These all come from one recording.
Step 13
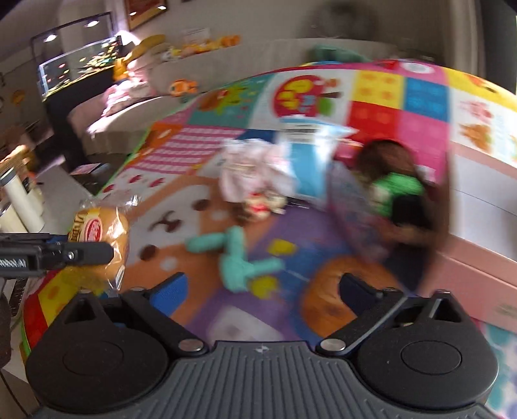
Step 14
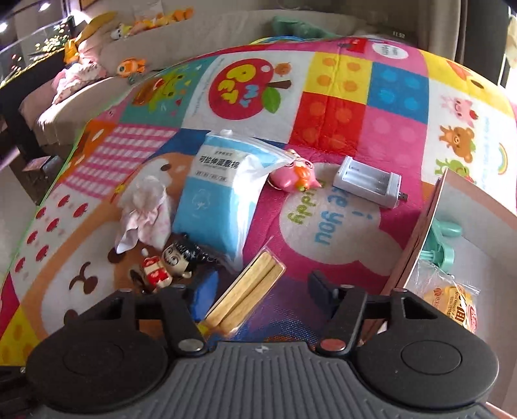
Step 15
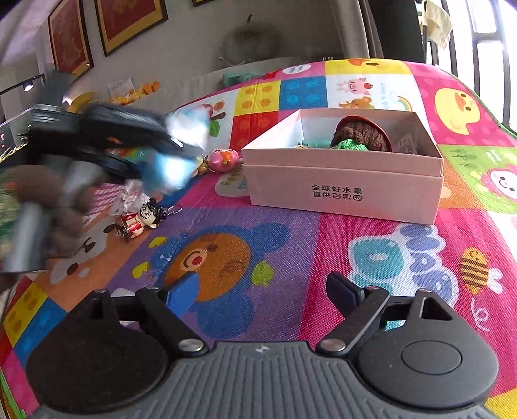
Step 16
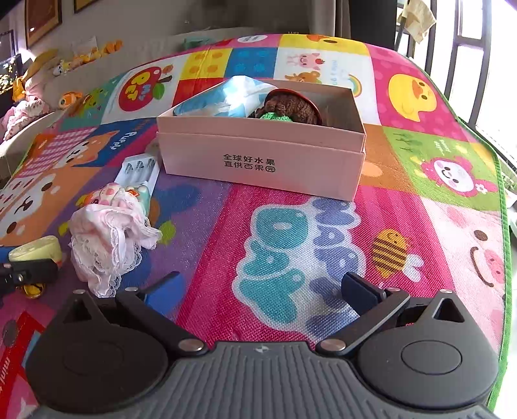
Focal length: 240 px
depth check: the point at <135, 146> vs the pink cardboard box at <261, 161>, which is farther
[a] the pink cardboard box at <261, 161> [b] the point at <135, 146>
[b] the point at <135, 146>
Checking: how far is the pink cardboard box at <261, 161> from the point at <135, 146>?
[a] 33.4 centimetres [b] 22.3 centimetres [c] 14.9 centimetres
[b] 22.3 centimetres
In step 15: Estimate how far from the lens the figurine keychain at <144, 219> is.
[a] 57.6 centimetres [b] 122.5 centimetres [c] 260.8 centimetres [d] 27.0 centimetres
[d] 27.0 centimetres
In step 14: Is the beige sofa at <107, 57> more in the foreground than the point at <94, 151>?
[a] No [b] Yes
[a] No
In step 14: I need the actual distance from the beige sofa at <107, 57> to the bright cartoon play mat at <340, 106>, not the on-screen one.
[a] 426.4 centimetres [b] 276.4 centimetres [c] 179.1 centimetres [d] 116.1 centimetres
[c] 179.1 centimetres
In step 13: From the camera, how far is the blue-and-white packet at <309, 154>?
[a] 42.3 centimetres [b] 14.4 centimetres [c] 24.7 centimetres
[c] 24.7 centimetres
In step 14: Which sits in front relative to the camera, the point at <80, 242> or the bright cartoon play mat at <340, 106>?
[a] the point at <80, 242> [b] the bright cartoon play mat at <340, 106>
[a] the point at <80, 242>
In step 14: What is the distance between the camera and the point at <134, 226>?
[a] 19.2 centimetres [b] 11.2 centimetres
[a] 19.2 centimetres
